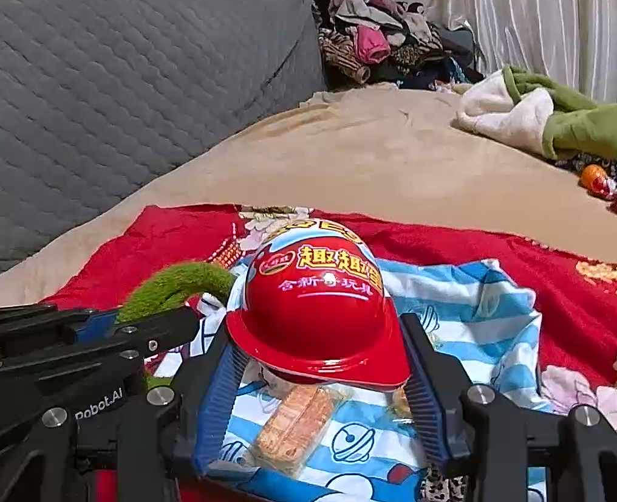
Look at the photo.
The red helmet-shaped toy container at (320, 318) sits 3.7 inches from the camera.
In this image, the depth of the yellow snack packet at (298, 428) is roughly 10.2 inches.
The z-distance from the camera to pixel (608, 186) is 21.4 inches.
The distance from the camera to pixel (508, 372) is 10.3 inches.
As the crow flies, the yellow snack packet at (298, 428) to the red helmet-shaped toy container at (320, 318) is 8.0 inches.
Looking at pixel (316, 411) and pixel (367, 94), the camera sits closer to pixel (316, 411).
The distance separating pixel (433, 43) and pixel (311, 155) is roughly 54.6 inches.
